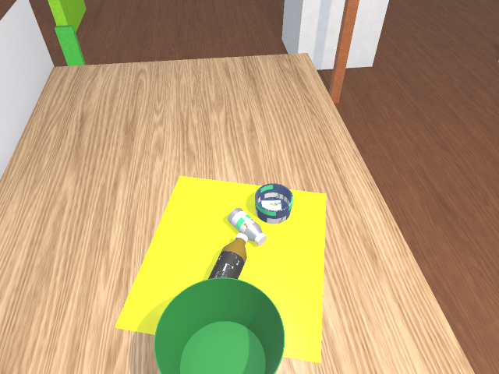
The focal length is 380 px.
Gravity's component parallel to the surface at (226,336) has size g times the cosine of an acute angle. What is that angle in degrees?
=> 90 degrees
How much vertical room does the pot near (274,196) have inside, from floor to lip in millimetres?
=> 47 mm
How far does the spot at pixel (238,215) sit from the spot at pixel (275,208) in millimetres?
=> 124 mm
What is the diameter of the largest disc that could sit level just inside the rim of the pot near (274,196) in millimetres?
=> 94 mm
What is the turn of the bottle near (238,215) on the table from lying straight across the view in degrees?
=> 50 degrees
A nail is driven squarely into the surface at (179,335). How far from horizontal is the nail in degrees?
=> 13 degrees
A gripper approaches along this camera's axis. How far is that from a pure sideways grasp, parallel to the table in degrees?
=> 45 degrees
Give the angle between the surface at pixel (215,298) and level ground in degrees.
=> 78 degrees
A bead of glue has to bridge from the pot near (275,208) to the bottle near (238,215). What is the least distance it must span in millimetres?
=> 30 mm
